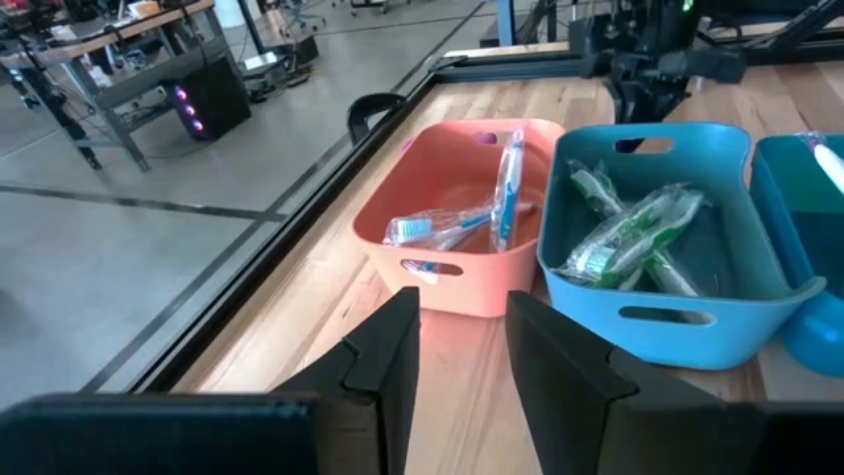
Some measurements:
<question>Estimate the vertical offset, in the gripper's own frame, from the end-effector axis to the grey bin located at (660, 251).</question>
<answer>Down: 6.2 cm.</answer>
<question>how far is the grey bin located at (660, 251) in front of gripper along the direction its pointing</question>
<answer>20.4 cm.</answer>
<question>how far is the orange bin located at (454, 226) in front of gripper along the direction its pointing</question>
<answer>23.7 cm.</answer>
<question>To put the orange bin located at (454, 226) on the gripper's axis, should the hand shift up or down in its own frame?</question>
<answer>Down.</answer>
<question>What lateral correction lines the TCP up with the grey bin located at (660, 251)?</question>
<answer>Right: 16.8 cm.</answer>
